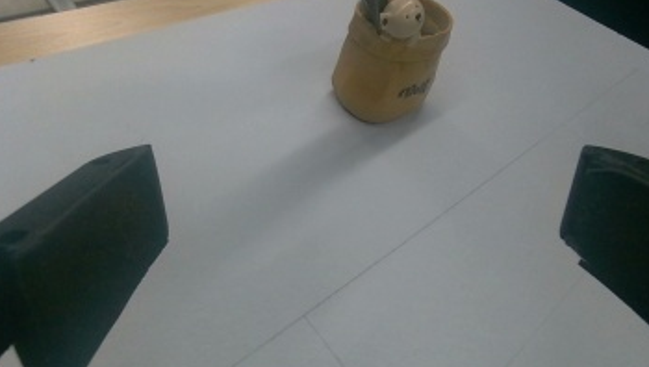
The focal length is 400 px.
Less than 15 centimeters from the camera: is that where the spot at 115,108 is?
No.
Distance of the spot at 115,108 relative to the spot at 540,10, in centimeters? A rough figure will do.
~52 centimeters
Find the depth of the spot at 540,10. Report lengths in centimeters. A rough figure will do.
Around 52 centimeters.
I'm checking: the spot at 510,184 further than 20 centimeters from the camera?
Yes.
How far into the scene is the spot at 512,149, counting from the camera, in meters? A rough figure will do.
Somewhere near 0.34 meters.
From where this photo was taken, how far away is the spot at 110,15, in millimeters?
Its depth is about 420 millimeters.
